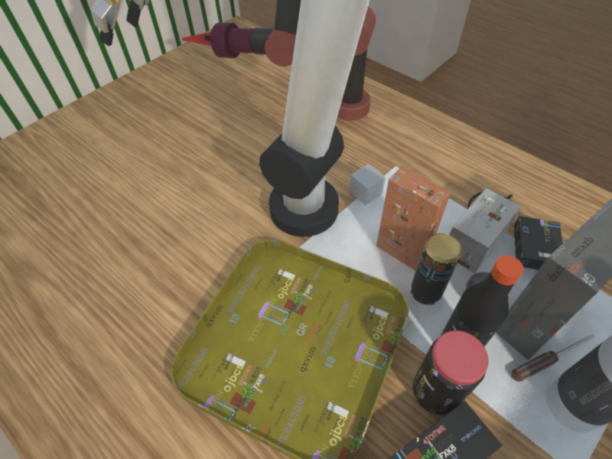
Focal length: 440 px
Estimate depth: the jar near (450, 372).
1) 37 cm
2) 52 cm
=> 2
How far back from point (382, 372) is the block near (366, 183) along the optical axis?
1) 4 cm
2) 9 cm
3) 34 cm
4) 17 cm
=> 4
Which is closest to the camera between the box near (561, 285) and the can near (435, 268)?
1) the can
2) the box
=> 2
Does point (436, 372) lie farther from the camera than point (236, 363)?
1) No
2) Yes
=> 1
